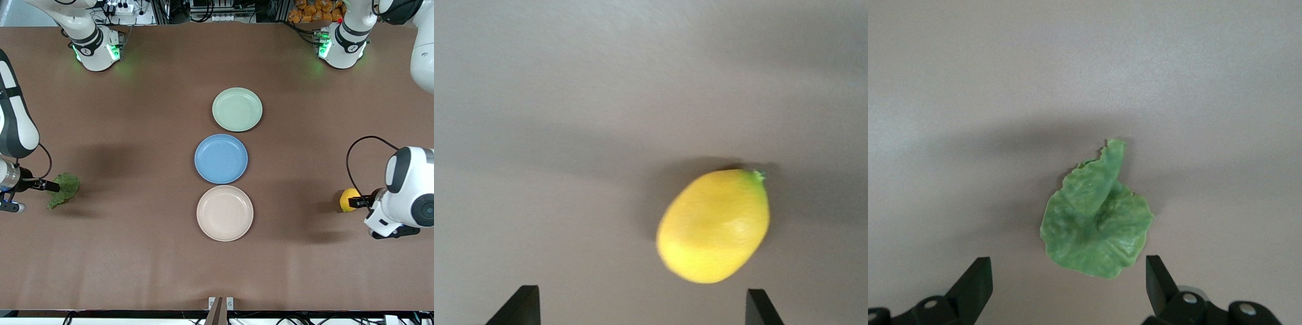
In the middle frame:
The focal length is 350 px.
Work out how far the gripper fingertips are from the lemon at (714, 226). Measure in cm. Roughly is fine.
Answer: About 7 centimeters from the lemon at (714, 226).
